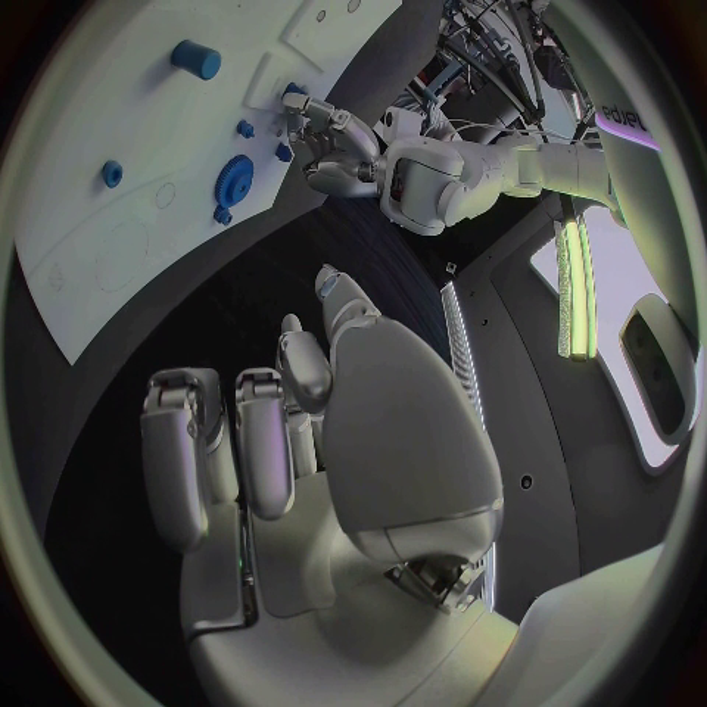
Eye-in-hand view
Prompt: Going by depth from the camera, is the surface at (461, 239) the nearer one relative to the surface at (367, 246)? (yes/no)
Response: no

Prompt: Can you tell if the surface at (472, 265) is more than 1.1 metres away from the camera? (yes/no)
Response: yes

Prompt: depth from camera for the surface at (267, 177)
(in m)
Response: around 0.26 metres

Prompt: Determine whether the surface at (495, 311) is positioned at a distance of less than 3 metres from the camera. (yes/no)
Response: yes

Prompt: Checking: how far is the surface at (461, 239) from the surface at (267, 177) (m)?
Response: around 3.05 metres

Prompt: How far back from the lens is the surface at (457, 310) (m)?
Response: around 2.36 metres

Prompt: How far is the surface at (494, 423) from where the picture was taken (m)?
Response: around 1.25 metres

